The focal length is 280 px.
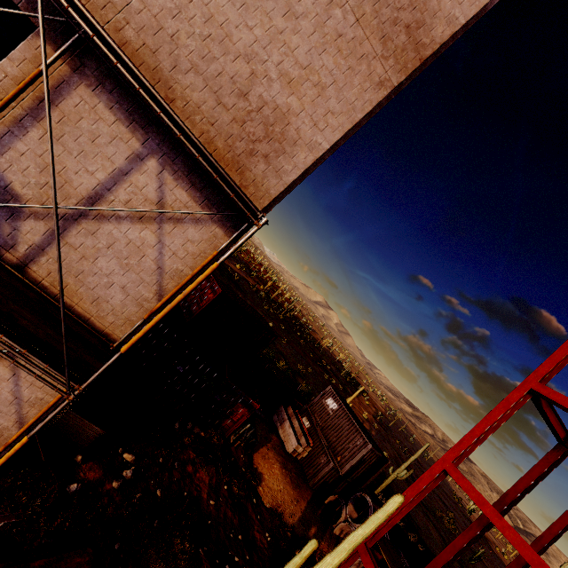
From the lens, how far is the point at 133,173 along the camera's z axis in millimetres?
5422

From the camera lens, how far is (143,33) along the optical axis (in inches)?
195

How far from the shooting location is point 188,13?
504 cm

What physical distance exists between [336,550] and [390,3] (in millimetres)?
12998

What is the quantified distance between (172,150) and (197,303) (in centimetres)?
1150

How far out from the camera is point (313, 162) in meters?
6.27

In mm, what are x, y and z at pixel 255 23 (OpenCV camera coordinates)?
(-538, -4858, 5297)

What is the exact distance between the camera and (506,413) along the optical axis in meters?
9.84

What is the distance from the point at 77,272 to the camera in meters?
5.61

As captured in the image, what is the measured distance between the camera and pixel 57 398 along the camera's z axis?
5.82m

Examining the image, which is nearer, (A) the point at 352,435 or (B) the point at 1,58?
(B) the point at 1,58

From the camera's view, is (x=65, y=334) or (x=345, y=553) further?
(x=345, y=553)

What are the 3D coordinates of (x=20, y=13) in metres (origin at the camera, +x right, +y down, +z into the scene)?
(-4.10, -4.21, 4.42)

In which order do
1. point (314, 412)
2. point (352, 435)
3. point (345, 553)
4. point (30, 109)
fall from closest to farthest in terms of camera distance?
point (30, 109), point (345, 553), point (352, 435), point (314, 412)

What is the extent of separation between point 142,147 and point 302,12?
3991mm

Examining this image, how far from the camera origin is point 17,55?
15.3ft

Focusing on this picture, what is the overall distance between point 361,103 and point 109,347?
7.36 meters

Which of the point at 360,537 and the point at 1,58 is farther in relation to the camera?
the point at 1,58

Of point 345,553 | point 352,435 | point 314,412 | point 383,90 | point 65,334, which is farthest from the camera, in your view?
point 314,412

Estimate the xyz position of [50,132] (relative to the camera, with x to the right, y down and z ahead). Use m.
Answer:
(-2.94, -1.90, 3.57)

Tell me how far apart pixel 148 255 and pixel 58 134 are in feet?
8.27

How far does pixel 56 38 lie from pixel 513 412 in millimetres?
15263

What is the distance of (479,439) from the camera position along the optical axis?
9812mm
